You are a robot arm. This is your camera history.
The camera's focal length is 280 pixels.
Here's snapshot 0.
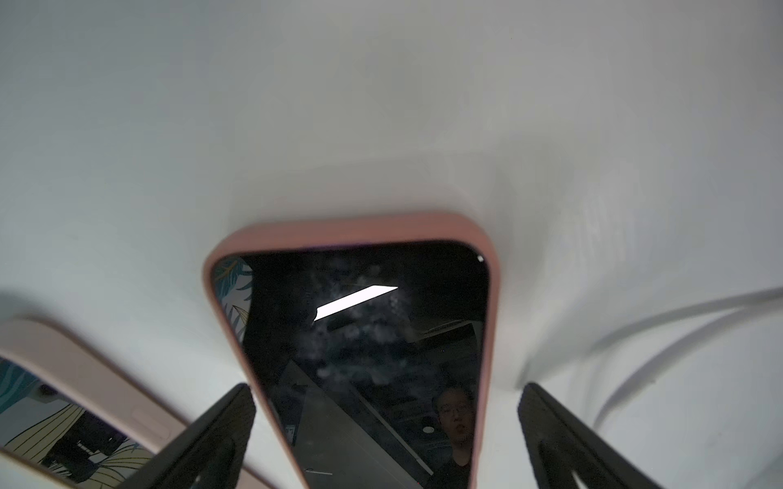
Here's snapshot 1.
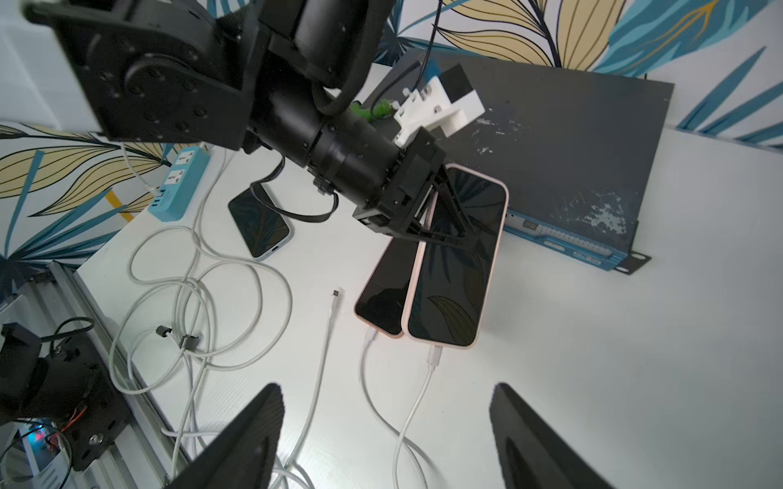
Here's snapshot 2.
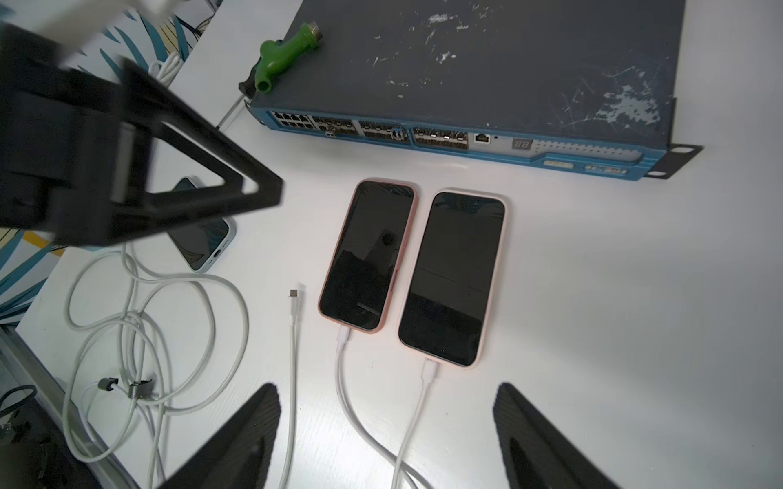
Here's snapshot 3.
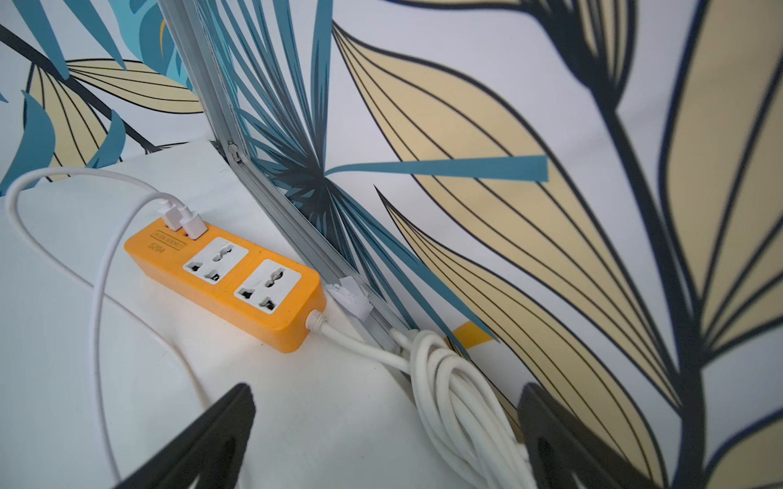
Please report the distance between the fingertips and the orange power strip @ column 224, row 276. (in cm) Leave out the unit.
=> 15.2
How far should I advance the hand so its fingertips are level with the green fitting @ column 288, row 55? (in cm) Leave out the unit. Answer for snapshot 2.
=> 34.9
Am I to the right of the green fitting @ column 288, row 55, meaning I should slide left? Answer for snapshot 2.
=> yep
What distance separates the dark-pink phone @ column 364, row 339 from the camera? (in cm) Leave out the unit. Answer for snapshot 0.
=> 8.2
